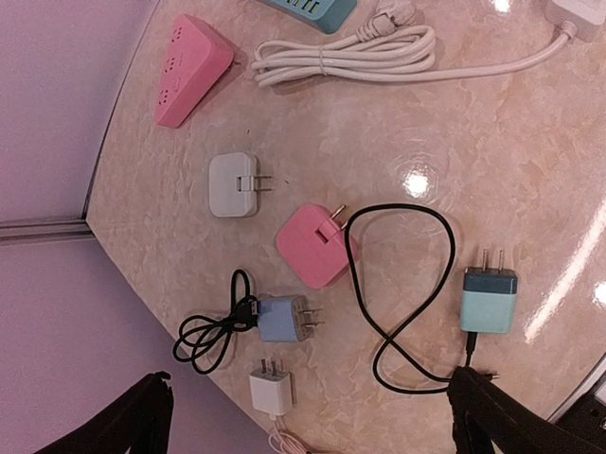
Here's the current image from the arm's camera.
Input: Scanning the photo bottom row first and moving up, which gets encountered later, the white adapter near (234, 182) or the light-blue wall adapter near (285, 321)?
Output: the white adapter
Input: Reading the photo as a north-up map, which of the pink adapter near (310, 241) or the light-blue wall adapter near (285, 321) would you reach first when walking in from its southern edge?
Output: the light-blue wall adapter
